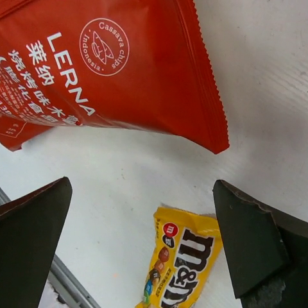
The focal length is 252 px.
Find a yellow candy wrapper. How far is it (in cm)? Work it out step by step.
Location: (184, 263)
Edge pixels: (151, 257), (211, 269)
Apparent size = √((211 − 151)² + (269 − 257)²) = 61 px
True size ≈ 5.2 cm
Distance = focal length × true size ÷ apparent size = 252 × 5.2 ÷ 61 = 21.5 cm
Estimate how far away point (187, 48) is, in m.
0.125
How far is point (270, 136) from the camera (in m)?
0.180
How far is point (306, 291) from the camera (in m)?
0.064
